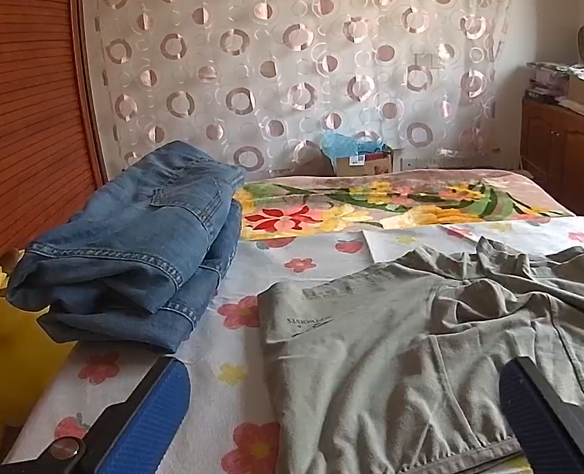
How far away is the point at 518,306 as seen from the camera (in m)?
0.324

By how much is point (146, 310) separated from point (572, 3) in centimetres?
255.8

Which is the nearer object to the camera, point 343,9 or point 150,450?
point 150,450

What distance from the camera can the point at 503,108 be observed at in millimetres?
1970

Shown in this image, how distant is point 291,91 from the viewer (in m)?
1.977

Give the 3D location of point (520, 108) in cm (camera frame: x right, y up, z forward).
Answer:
(122.5, 72.3, 197.0)

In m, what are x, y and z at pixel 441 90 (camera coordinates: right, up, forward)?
(0.739, 0.756, 1.946)

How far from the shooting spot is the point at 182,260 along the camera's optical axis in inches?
14.18

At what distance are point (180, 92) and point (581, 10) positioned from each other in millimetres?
2191

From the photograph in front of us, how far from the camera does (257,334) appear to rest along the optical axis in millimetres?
357

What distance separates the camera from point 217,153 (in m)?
2.103

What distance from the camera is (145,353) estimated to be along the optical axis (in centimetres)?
34.1

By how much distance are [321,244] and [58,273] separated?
0.297 meters

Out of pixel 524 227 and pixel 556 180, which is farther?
pixel 556 180

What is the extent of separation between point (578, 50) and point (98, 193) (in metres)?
2.459

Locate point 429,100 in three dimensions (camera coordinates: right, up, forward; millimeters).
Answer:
(678, 701, 1970)

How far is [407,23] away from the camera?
1.820 m

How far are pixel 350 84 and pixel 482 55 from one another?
2.336 feet

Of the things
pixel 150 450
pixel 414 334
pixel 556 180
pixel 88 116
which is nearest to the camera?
pixel 150 450

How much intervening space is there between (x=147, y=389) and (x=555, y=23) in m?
2.535

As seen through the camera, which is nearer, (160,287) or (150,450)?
(150,450)

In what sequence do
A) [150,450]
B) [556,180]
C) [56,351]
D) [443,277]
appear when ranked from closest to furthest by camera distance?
[150,450] → [443,277] → [56,351] → [556,180]

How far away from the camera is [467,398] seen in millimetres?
259
